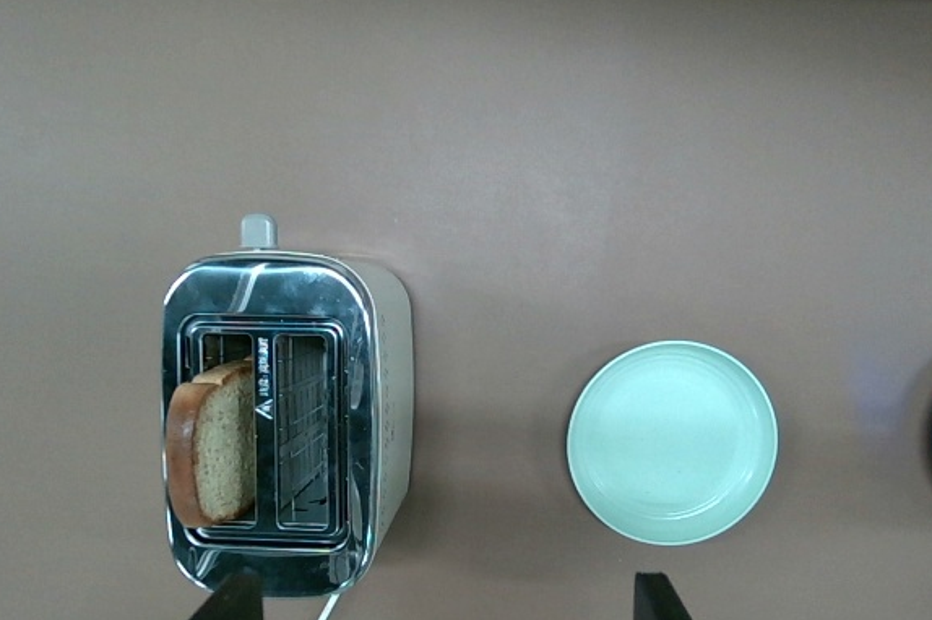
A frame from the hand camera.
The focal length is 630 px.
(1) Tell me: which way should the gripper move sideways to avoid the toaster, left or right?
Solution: right
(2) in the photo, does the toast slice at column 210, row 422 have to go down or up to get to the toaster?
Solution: up
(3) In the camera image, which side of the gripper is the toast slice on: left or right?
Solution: left
